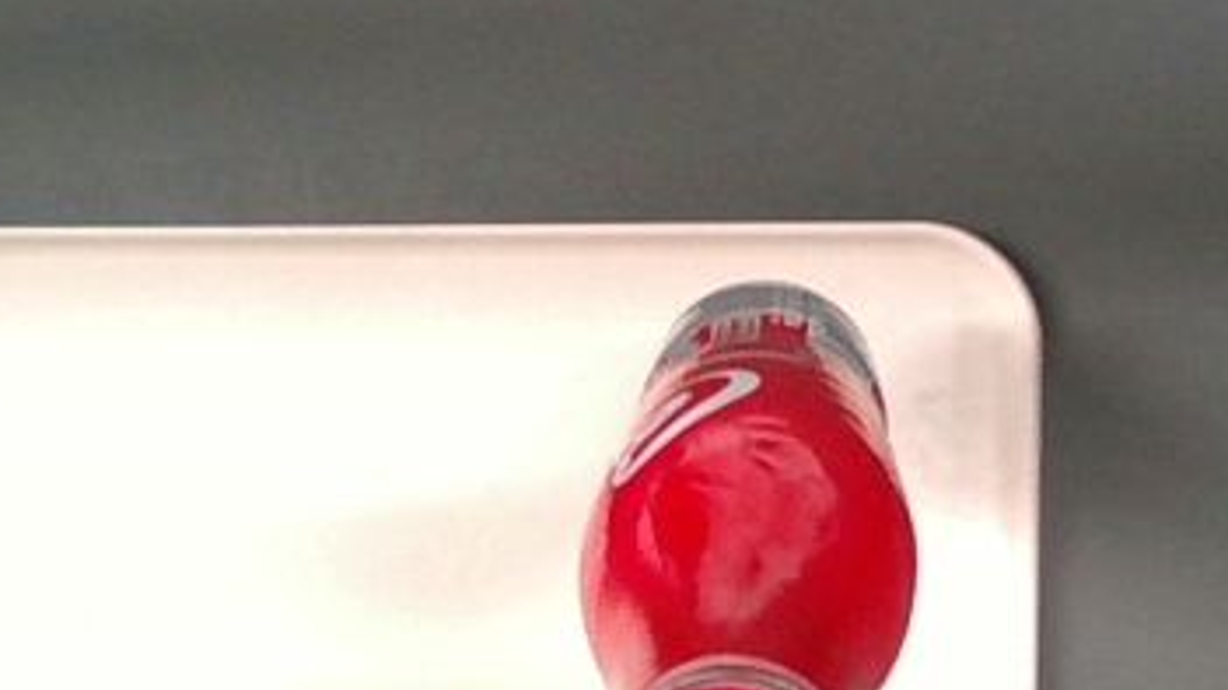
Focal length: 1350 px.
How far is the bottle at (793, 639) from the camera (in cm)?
18.4
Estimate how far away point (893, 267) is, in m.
0.39
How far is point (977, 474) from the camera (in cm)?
38.9
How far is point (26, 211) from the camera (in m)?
0.43
